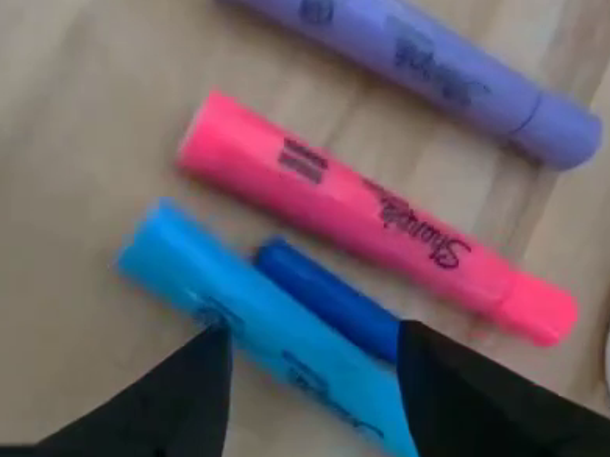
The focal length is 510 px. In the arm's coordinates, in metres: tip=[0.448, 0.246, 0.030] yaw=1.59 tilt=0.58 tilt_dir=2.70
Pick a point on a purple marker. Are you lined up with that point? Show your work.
Purple marker: at (415, 60)
Where the gripper would land: (309, 342)
Error right in the image ≈ 0.027 m
Error up in the image ≈ 0.069 m
Image right, in the arm's axes = (cos(yaw), sin(yaw)) = (cos(1.59), sin(1.59)) = (-0.019, 1.000)
Image up, in the arm's axes = (-sin(yaw), cos(yaw)) = (-1.000, -0.019)
Move = error right × image right + error up × image up = 0.027 × (-0.019, 1.000) + 0.069 × (-1.000, -0.019) = (-0.070, 0.026) m
Goal = tip + move = (0.448, 0.246) + (-0.070, 0.026) = (0.378, 0.272) m
Distance to move = √((-0.070)² + 0.026²) = 0.075 m
Lined up (within 0.02 m)? 0.075 ≥ 0.02, so no
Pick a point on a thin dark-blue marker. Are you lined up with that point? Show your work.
Thin dark-blue marker: at (329, 301)
Where the gripper would land: (309, 342)
Error right in the image ≈ 0.006 m
Error up in the image ≈ 0.010 m
Image right, in the arm's axes = (cos(yaw), sin(yaw)) = (cos(1.59), sin(1.59)) = (-0.019, 1.000)
Image up, in the arm's axes = (-sin(yaw), cos(yaw)) = (-1.000, -0.019)
Move = error right × image right + error up × image up = 0.006 × (-0.019, 1.000) + 0.010 × (-1.000, -0.019) = (-0.010, 0.006) m
Goal = tip + move = (0.448, 0.246) + (-0.010, 0.006) = (0.438, 0.252) m
Distance to move = √((-0.010)² + 0.006²) = 0.012 m
Lined up (within 0.02 m)? 0.012 < 0.02, so yes
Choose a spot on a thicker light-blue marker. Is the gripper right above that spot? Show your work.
Thicker light-blue marker: at (259, 331)
Where the gripper would land: (309, 342)
Error right in the image ≈ -0.012 m
Error up in the image ≈ 0.003 m
Image right, in the arm's axes = (cos(yaw), sin(yaw)) = (cos(1.59), sin(1.59)) = (-0.019, 1.000)
Image up, in the arm's axes = (-sin(yaw), cos(yaw)) = (-1.000, -0.019)
Move = error right × image right + error up × image up = -0.012 × (-0.019, 1.000) + 0.003 × (-1.000, -0.019) = (-0.003, -0.012) m
Goal = tip + move = (0.448, 0.246) + (-0.003, -0.012) = (0.445, 0.234) m
Distance to move = √((-0.003)² + (-0.012)²) = 0.012 m
Lined up (within 0.02 m)? 0.012 < 0.02, so yes
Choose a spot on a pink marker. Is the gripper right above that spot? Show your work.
Pink marker: at (376, 223)
Where the gripper would land: (309, 342)
Error right in the image ≈ 0.016 m
Error up in the image ≈ 0.028 m
Image right, in the arm's axes = (cos(yaw), sin(yaw)) = (cos(1.59), sin(1.59)) = (-0.019, 1.000)
Image up, in the arm's axes = (-sin(yaw), cos(yaw)) = (-1.000, -0.019)
Move = error right × image right + error up × image up = 0.016 × (-0.019, 1.000) + 0.028 × (-1.000, -0.019) = (-0.028, 0.015) m
Goal = tip + move = (0.448, 0.246) + (-0.028, 0.015) = (0.420, 0.261) m
Distance to move = √((-0.028)² + 0.015²) = 0.032 m
Lined up (within 0.02 m)? 0.032 ≥ 0.02, so no
